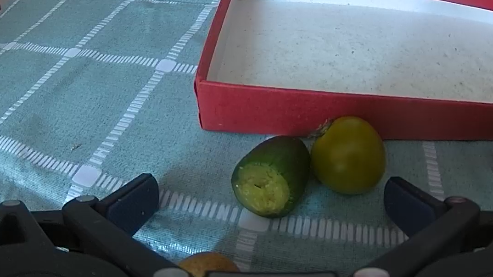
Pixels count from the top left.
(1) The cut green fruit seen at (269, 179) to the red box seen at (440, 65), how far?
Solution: 186 millimeters
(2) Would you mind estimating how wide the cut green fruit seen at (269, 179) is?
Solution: 38 millimeters
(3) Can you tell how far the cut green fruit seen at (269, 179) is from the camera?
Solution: 135 millimeters
